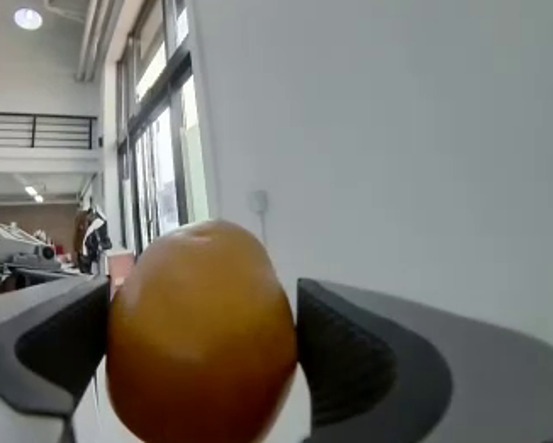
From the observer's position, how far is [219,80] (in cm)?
113.0

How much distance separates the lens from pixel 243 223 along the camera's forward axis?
1.160 meters

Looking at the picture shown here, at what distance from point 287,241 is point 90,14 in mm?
4505

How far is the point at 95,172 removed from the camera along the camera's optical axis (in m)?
4.238

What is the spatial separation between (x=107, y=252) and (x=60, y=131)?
112.71 inches

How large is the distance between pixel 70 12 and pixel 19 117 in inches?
92.21

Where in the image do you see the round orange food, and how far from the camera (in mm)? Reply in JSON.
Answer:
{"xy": [201, 340], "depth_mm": 89}

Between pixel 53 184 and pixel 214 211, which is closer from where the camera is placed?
pixel 214 211

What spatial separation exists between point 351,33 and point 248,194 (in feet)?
2.338

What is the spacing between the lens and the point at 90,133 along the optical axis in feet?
13.334

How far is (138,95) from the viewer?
308.6 cm

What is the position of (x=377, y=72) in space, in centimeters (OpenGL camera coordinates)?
(30.0, 38.6, -63.6)

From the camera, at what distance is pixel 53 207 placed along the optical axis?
16.643 ft

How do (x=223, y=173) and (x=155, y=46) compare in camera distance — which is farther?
(x=155, y=46)

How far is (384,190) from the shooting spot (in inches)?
27.75

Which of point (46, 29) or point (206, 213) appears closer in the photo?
point (206, 213)

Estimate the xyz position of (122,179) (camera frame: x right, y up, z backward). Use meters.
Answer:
(-2.534, 0.619, -3.713)

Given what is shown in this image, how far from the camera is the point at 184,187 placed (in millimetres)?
2106
